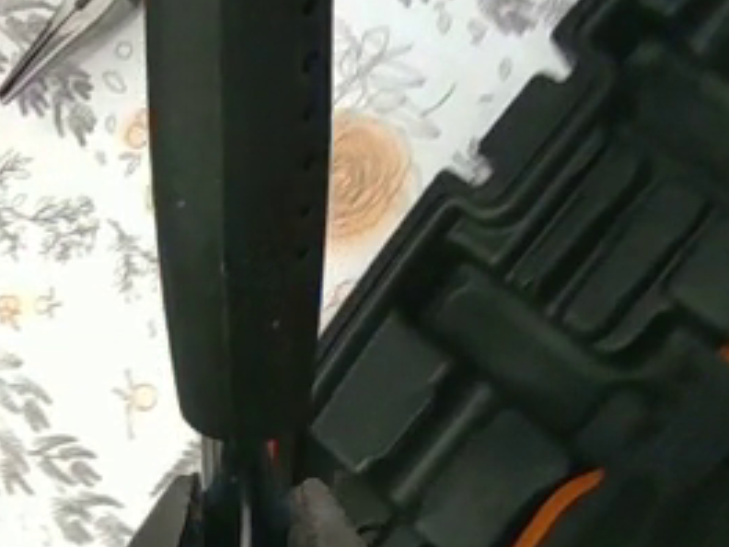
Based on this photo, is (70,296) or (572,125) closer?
(572,125)

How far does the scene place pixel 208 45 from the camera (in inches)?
3.31

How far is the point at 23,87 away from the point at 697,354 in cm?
23.7

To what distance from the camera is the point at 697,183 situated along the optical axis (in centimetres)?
27.2

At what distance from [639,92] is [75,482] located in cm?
20.0

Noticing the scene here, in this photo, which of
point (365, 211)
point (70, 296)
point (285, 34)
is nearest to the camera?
point (285, 34)

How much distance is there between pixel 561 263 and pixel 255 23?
20.0 cm

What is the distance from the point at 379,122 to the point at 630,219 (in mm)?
88

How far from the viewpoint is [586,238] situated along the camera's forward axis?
27.5 cm

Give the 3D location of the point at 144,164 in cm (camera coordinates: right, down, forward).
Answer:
(-7.2, -3.5, 35.3)

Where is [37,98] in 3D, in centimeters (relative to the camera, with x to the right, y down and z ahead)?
(-11.4, -6.1, 37.4)

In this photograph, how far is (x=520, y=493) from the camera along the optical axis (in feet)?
0.862

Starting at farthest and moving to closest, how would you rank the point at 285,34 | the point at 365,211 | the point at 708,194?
the point at 365,211, the point at 708,194, the point at 285,34

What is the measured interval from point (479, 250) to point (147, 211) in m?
0.120

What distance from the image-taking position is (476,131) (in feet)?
1.044

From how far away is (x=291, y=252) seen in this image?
0.096 m

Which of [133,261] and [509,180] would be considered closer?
[509,180]

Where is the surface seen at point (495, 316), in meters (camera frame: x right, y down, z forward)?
(0.034, 0.012, 0.291)

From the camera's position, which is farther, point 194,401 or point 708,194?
point 708,194

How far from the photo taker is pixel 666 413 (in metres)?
0.255

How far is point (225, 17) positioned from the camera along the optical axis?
83 millimetres

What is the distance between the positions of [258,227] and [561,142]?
195 millimetres

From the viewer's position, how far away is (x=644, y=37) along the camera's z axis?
0.291 meters
